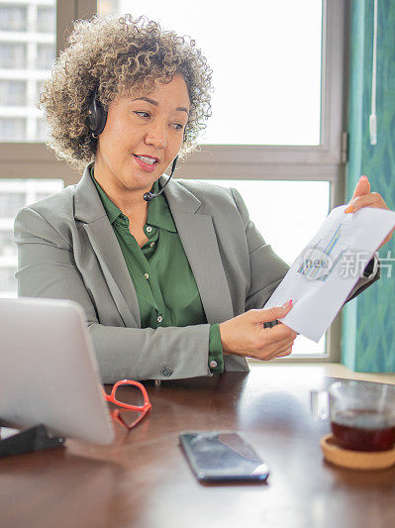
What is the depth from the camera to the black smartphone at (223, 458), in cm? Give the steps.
Edge pixels: (186, 460), (264, 460)
Actual size across the line of sight ~ 10.3 cm
Size in the image = 264 - 186 = 78 px
Focal length ~ 660 px
Distance = focal length * actual size / size in the image = 660 * 10.3 / 78 = 87.2 cm
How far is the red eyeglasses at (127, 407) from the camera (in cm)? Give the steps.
Edge pixels: (119, 380), (138, 425)
Actual size across the line of sight ~ 8.2 cm
Size in the image = sqrt((138 - 119)**2 + (425 - 380)**2) = 49 px
Distance = focal length * actual size / size in the image = 660 * 8.2 / 49 = 110.4 cm
